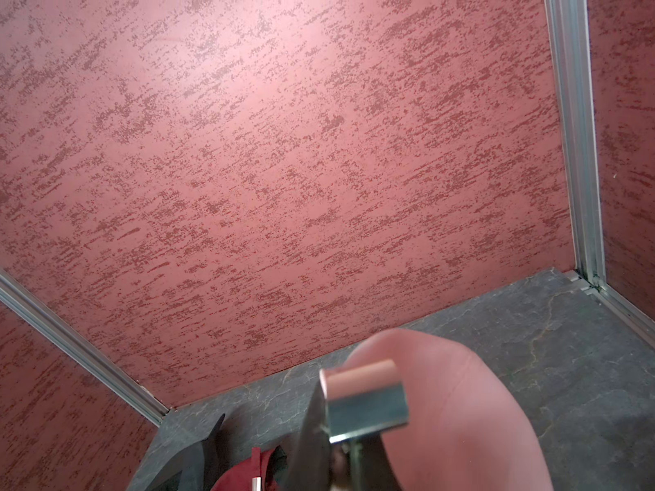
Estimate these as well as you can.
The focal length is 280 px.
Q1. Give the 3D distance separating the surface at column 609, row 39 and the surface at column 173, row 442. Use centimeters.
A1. 115.3

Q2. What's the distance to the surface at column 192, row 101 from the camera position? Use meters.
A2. 0.467

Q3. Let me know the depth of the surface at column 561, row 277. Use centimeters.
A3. 54.8

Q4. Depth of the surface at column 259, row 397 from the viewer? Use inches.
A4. 28.4

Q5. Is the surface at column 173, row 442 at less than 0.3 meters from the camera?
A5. no

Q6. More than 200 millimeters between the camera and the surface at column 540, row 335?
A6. yes

